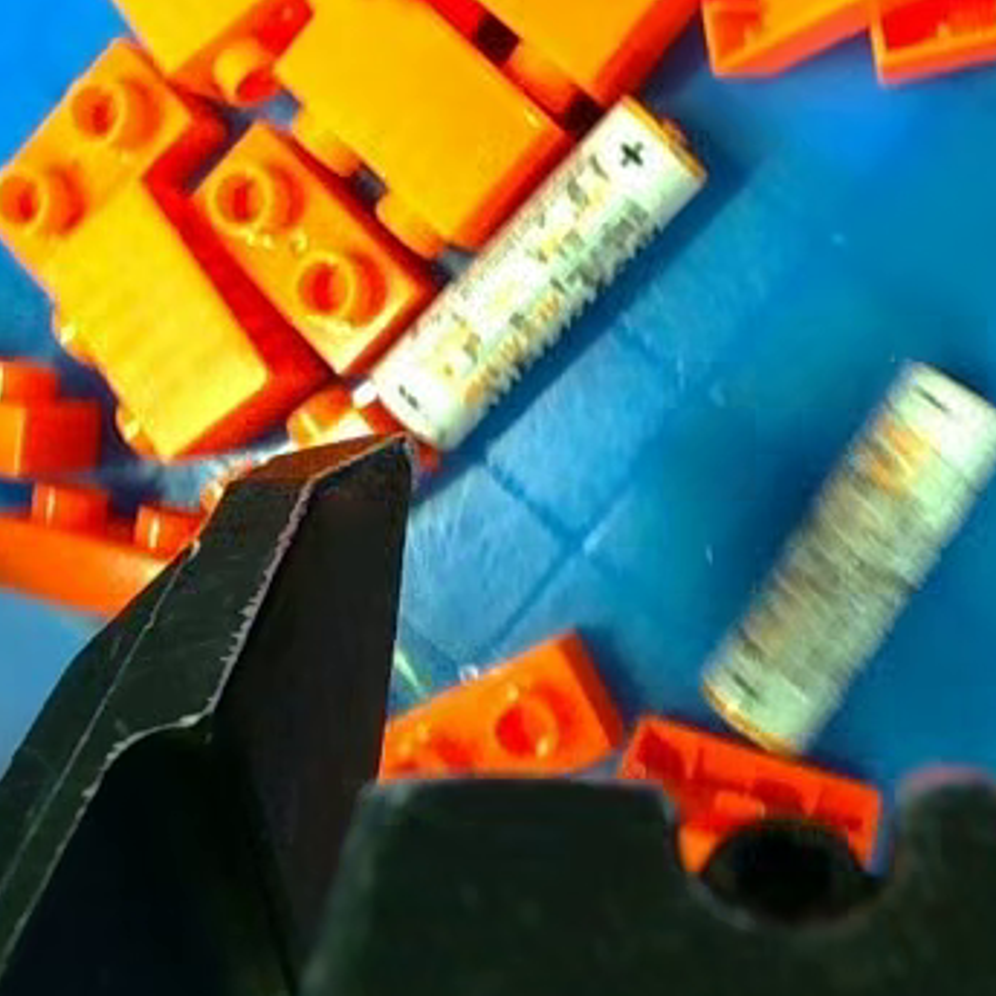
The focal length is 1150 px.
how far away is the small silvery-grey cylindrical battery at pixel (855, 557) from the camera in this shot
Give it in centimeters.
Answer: approx. 13.2 cm
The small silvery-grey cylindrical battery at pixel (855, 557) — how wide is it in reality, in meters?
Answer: approx. 0.015 m
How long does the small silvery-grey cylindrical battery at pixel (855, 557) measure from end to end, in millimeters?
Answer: approx. 48 mm
